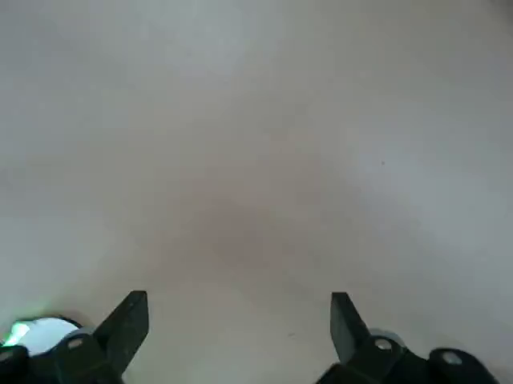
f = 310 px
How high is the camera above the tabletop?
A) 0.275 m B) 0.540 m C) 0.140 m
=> B)
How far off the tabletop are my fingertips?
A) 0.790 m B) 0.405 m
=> B)
